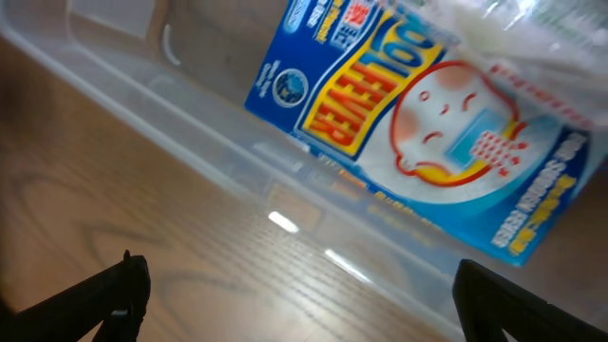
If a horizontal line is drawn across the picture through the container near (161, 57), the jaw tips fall below it.
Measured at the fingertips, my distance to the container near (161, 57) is 22.3 centimetres.
